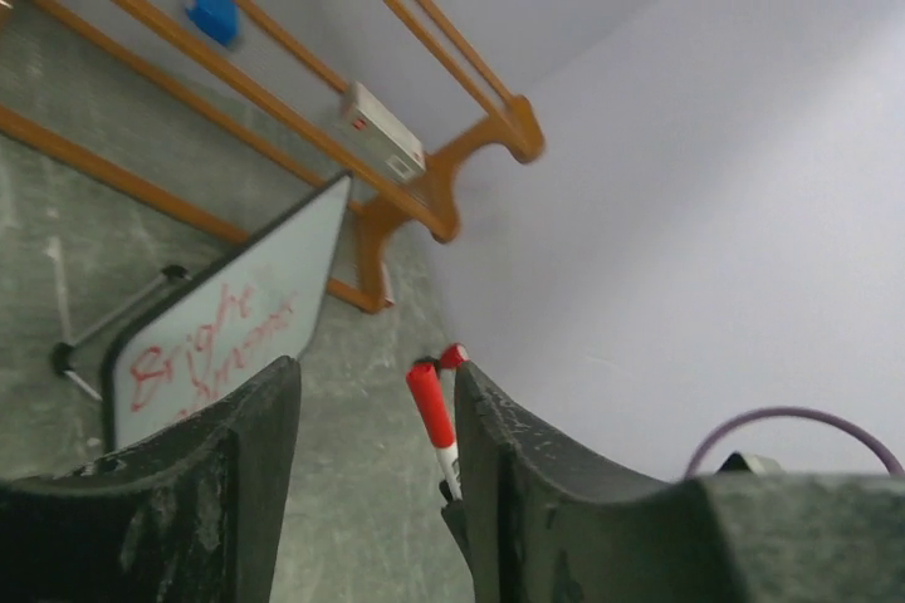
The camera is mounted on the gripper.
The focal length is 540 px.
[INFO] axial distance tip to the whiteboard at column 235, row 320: 14 centimeters
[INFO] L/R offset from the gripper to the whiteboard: left: 11 centimeters
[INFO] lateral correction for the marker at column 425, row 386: right
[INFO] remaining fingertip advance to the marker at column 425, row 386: 3 centimeters
